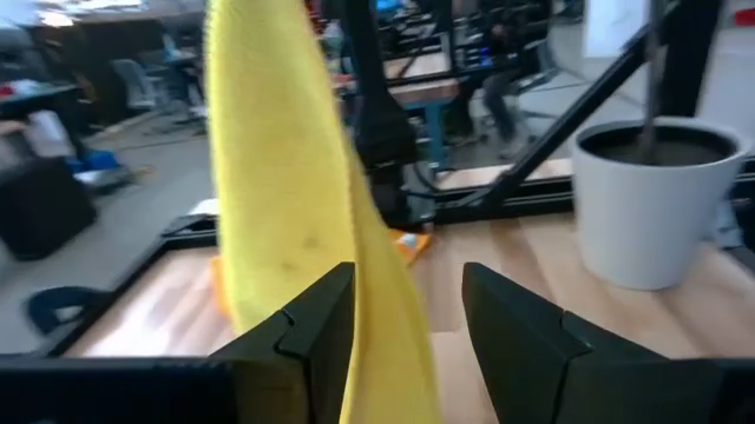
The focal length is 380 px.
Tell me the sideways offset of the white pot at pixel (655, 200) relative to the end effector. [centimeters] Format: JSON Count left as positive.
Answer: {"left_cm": -22.1}
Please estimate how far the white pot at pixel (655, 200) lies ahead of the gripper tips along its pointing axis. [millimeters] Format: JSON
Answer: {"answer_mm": 209}
